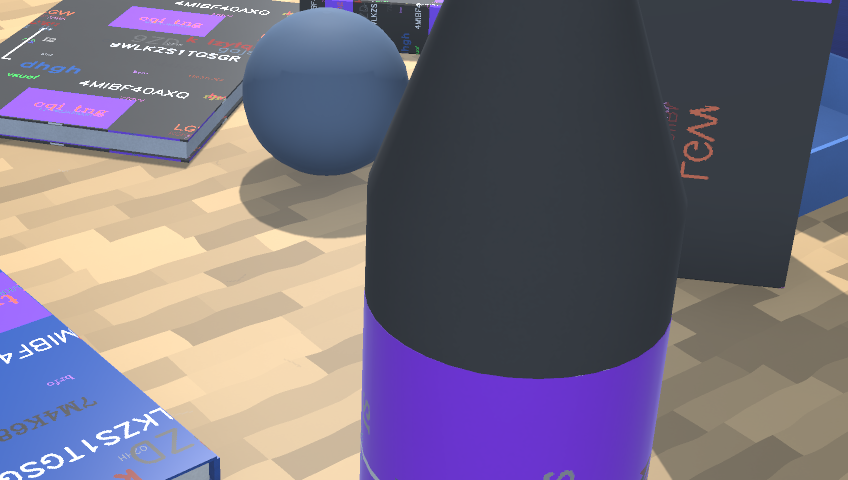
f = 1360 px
What is the true 3D distance from the spot at pixel 367,8 to the ball at 323,90 in mm?

Best guess: 176 mm.

Which is nearer in depth, the ball at 323,90 or the spot at pixel 669,189?

That would be the spot at pixel 669,189.

How far apart are the spot at pixel 602,154 and the spot at pixel 176,469 in real space, point to point in mm?

About 198 mm, straight-line.

